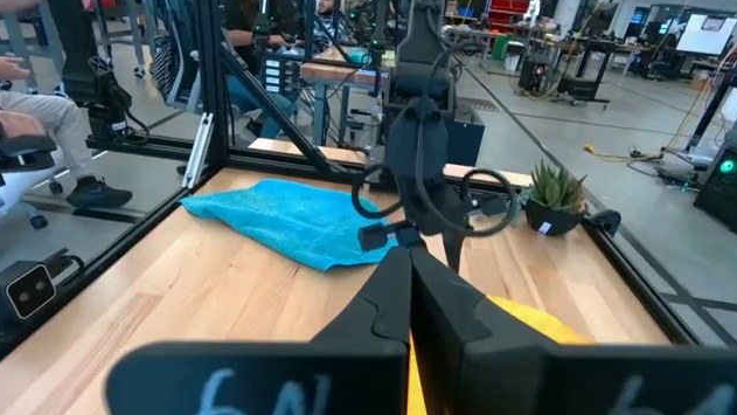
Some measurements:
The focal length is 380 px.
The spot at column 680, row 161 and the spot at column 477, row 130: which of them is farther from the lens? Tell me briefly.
The spot at column 680, row 161, by depth.

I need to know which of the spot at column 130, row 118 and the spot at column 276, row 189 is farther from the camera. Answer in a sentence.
The spot at column 130, row 118 sits farther back.

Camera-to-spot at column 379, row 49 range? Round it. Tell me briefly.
Looks like 2.0 m.

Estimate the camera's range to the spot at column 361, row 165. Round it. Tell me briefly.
0.8 m.

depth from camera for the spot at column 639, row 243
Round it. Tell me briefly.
Maybe 2.2 m.

